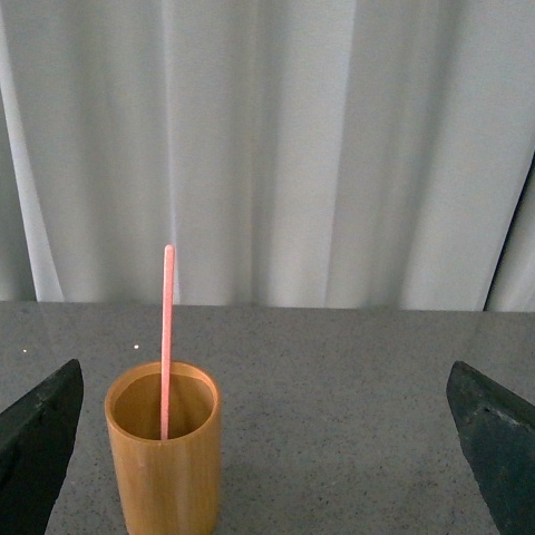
The holder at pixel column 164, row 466 is to the right of the end effector, true?
Answer: no
State the distance between the gripper fingertips and the chopstick. Reply in plain English.
Answer: Measured from the fingertips, the chopstick is 24.2cm away.
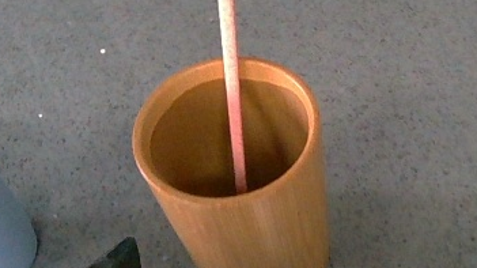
The holder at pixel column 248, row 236 is to the right of the end effector, true?
Answer: no
